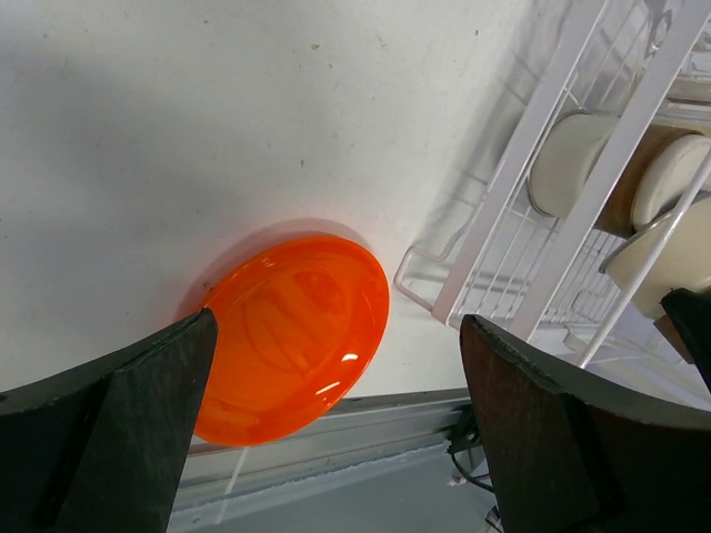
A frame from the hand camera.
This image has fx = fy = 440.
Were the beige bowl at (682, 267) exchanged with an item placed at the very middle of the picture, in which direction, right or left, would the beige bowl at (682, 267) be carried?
Left.
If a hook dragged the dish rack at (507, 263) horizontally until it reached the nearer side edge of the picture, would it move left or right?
Right.
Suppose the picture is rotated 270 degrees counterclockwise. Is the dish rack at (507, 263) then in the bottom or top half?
Bottom.
